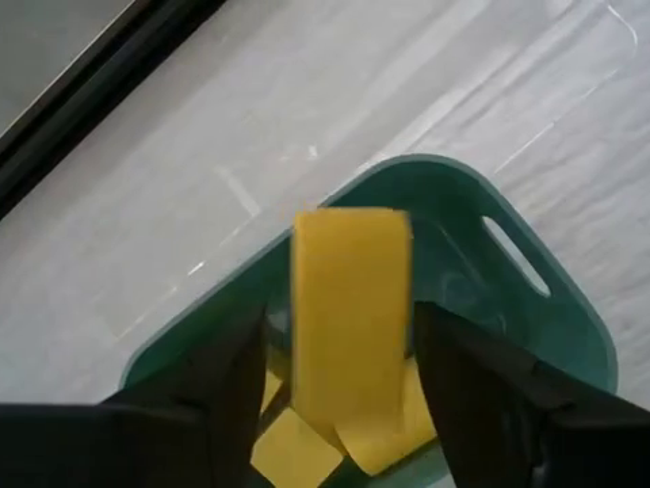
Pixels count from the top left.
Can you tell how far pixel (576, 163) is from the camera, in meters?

0.198

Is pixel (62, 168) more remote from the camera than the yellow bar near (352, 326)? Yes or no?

Yes

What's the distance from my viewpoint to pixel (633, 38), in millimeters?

196

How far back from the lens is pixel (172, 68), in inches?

8.7

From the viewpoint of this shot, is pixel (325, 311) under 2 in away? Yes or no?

No

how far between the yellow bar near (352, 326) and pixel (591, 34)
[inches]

7.1

